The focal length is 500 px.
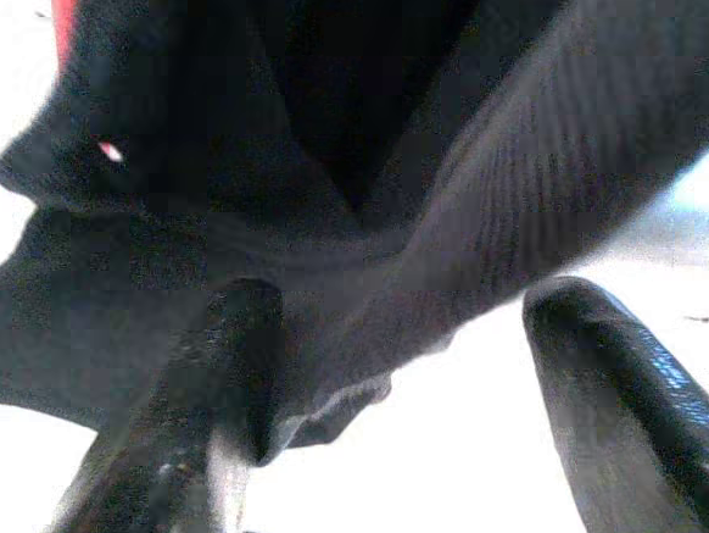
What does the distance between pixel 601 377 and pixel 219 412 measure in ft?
0.17

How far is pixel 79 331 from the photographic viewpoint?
0.346 feet

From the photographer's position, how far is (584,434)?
3.03 inches

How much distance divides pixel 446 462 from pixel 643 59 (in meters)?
0.74

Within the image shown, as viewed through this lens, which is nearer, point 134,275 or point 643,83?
point 643,83

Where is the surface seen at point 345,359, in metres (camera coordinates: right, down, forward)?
(-0.002, 0.015, 0.082)

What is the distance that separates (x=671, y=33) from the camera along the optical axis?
0.06m

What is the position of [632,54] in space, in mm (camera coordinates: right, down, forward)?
(39, -30, 68)

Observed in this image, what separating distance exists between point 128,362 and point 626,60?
0.10m

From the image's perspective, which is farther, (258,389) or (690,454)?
(258,389)

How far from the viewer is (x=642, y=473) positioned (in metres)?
0.06

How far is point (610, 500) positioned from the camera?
0.07 meters

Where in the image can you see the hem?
(339, 259)

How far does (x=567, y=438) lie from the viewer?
0.08 meters

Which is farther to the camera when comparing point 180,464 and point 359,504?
point 359,504

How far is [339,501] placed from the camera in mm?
659

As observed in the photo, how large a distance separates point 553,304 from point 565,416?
19 mm

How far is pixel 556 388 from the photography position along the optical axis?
0.278 ft
